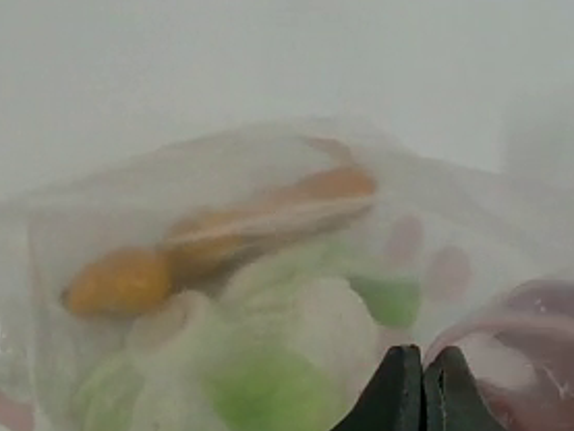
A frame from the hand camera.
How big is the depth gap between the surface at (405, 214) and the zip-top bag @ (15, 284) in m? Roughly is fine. Close to 0.07 m.
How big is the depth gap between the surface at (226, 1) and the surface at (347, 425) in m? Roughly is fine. Close to 0.35 m.
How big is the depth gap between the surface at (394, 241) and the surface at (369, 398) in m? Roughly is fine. Close to 0.29 m.
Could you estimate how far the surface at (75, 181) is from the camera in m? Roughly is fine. Approximately 0.38 m.
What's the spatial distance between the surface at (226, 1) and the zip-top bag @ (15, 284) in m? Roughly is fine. It's about 0.19 m.
